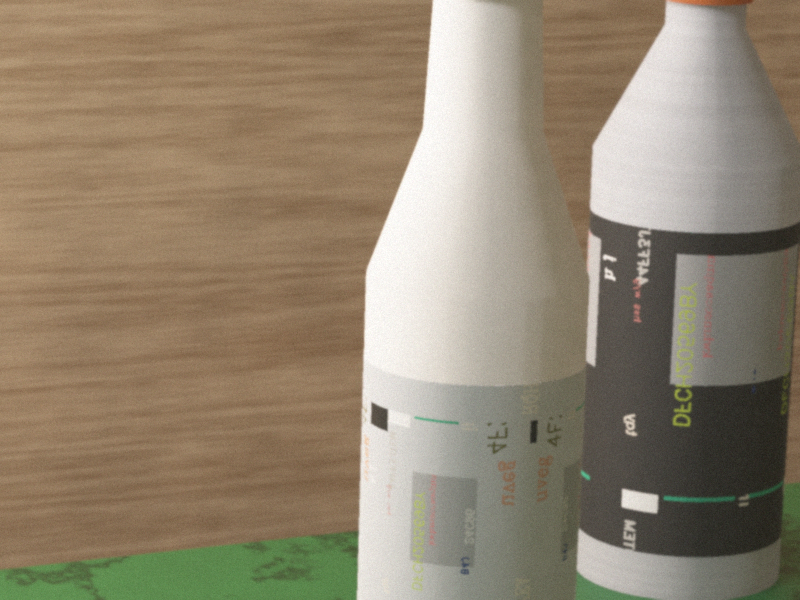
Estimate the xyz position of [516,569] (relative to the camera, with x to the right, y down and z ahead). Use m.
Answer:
(0.031, 0.071, 0.741)

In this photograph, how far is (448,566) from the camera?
739mm

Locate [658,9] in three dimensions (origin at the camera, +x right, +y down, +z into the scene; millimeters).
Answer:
(124, -140, 1344)

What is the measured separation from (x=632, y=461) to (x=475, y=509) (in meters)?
0.187

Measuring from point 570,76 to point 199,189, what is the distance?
19.3 centimetres

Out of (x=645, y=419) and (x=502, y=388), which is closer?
(x=502, y=388)

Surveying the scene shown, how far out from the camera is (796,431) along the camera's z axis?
1432 millimetres

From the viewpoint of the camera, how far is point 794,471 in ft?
4.713

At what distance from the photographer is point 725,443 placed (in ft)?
2.974

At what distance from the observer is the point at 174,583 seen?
91.9 cm

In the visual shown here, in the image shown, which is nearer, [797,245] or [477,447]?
[477,447]

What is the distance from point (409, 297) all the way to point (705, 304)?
19.2cm

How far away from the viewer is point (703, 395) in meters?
0.901

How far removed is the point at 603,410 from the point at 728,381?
0.143 feet

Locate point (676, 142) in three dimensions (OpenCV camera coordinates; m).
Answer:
(0.088, -0.050, 0.889)

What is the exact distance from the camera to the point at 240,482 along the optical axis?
4.287ft

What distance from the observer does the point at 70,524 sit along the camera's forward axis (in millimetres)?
1275

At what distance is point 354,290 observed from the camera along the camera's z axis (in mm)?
1309

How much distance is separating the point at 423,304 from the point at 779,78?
68.9 cm

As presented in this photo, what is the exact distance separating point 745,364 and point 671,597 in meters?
0.081
